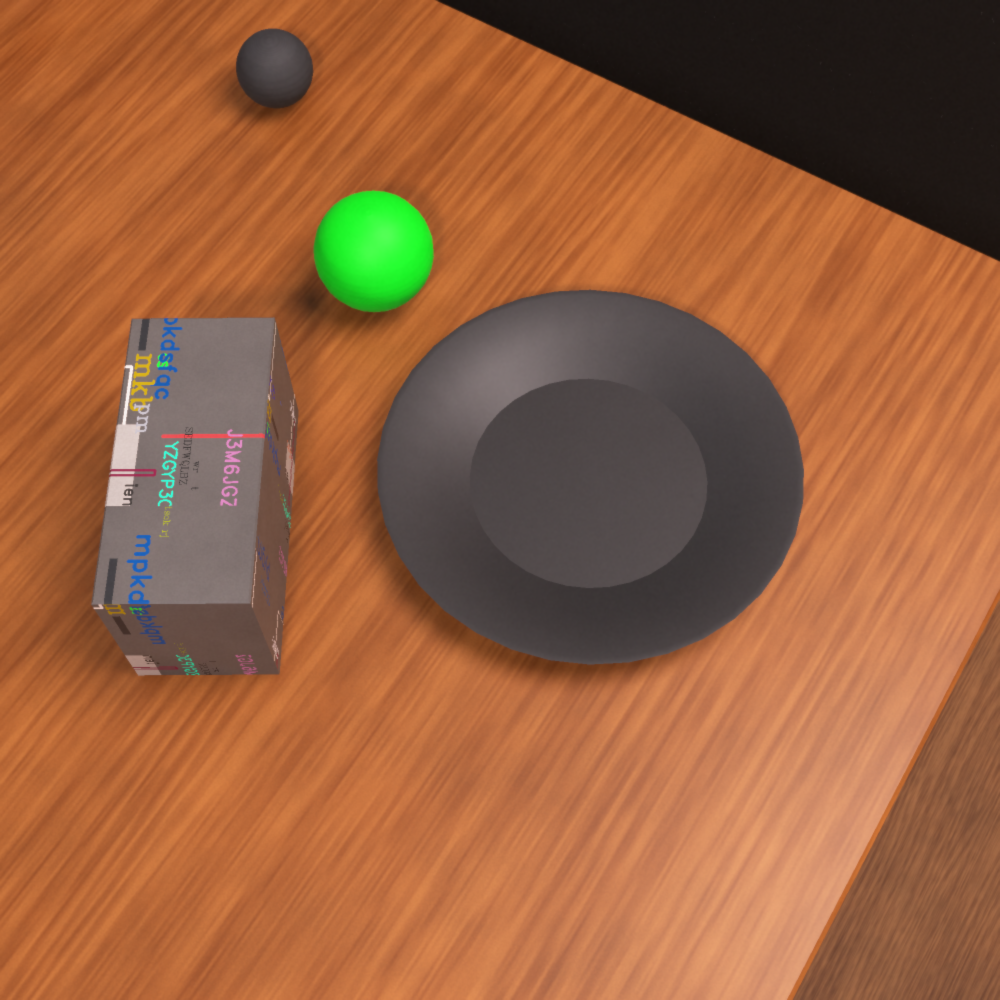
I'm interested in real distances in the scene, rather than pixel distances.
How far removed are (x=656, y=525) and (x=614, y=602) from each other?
0.044 m

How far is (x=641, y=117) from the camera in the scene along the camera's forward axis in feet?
2.444

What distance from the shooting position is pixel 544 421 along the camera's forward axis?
65.5 centimetres

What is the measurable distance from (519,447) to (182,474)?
0.162 meters

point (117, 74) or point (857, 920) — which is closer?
point (117, 74)

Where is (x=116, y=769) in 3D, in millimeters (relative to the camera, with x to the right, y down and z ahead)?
(-158, 111, 583)

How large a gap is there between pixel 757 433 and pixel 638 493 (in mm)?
61

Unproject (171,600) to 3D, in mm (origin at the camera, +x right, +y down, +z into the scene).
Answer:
(-124, 38, 534)

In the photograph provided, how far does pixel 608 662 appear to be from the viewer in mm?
584

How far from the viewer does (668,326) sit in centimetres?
66.4

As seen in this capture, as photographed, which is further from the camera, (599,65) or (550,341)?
(599,65)

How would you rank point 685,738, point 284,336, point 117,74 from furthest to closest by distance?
point 117,74 → point 284,336 → point 685,738

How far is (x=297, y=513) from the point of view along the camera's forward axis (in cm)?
63.8

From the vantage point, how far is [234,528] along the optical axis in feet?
1.796

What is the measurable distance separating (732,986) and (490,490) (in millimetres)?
233

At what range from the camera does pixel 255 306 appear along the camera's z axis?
69.0 centimetres

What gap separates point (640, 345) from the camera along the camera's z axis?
66.5 cm
